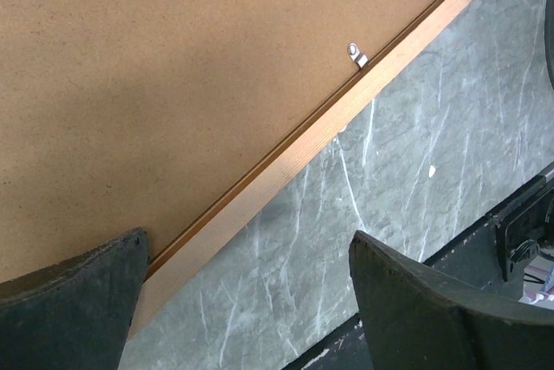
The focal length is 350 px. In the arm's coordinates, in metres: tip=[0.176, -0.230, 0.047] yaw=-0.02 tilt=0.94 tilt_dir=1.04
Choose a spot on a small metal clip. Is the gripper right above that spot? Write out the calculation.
Small metal clip: pixel (357, 56)
Going straight down, the gripper lands at: (220, 225)
Error right in the image ≈ 0.089 m
Error up in the image ≈ 0.094 m
Image right, in the arm's axes = (cos(yaw), sin(yaw)) = (cos(-0.02), sin(-0.02)) = (1.000, -0.020)
Image up, in the arm's axes = (-sin(yaw), cos(yaw)) = (0.020, 1.000)
Move = error right × image right + error up × image up = 0.089 × (1.000, -0.020) + 0.094 × (0.020, 1.000) = (0.091, 0.092) m
Goal = tip + move = (0.176, -0.230) + (0.091, 0.092) = (0.267, -0.138) m
Distance to move = √(0.091² + 0.092²) = 0.129 m
Lined up (within 0.02 m)? 0.129 ≥ 0.02, so no
